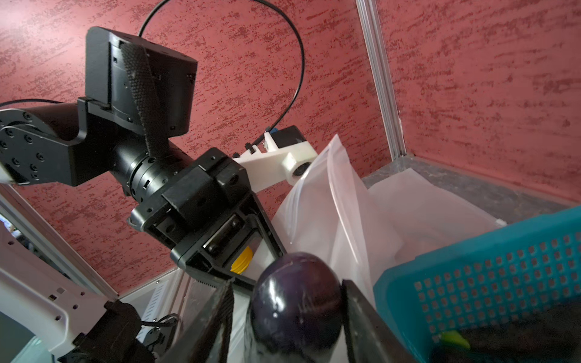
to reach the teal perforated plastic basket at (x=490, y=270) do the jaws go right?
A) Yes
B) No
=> A) Yes
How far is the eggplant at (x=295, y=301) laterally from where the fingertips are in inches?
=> Right: 0.1 inches.
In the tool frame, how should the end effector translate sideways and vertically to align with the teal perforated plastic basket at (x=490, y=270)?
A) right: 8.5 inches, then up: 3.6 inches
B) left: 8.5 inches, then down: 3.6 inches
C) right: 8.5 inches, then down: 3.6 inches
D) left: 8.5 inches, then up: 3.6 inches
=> C) right: 8.5 inches, then down: 3.6 inches
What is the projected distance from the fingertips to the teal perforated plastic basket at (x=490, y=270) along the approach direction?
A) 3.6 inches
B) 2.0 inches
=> A) 3.6 inches
